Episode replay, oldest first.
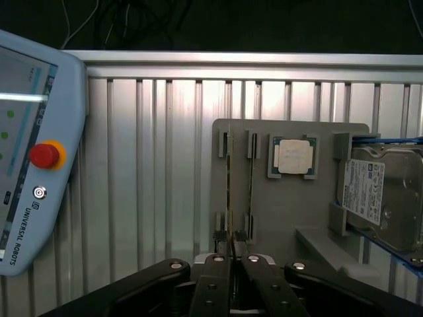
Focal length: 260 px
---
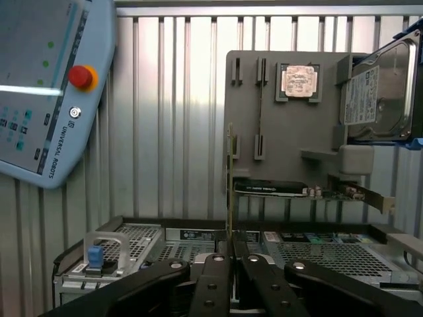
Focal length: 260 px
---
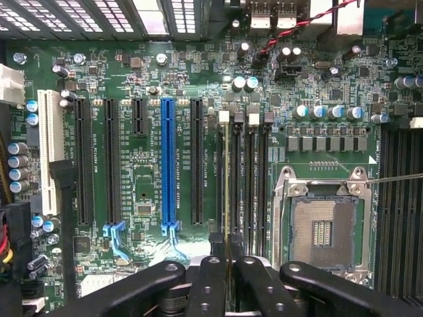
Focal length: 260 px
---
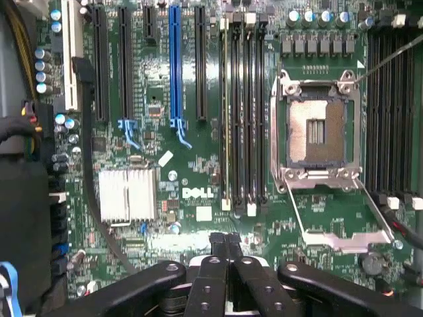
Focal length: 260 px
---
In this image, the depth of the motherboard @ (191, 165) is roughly 22 centimeters.
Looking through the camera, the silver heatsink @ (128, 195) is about 21 centimeters away.
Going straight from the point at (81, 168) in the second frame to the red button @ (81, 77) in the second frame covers 15 centimeters.
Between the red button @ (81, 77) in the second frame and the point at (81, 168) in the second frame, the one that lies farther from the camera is the point at (81, 168) in the second frame.
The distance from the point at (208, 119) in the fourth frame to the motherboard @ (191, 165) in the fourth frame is 4 centimeters.
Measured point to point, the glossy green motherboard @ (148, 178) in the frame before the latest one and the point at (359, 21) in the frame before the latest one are 17 centimeters apart.
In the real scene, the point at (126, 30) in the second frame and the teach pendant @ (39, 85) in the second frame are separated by 15 centimeters, point to point.
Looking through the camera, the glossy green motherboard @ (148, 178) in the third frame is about 19 centimeters away.
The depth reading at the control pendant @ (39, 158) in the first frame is 30 centimeters.
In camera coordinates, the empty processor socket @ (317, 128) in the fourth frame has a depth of 22 centimeters.
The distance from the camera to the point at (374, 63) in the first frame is 34 centimeters.
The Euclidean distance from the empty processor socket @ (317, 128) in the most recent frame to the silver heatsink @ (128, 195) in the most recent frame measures 16 centimeters.
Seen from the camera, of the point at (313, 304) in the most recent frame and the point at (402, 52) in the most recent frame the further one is the point at (402, 52) in the most recent frame.
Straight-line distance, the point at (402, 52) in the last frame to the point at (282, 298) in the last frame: 23 centimeters.
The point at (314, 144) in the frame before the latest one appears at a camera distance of 19 centimeters.
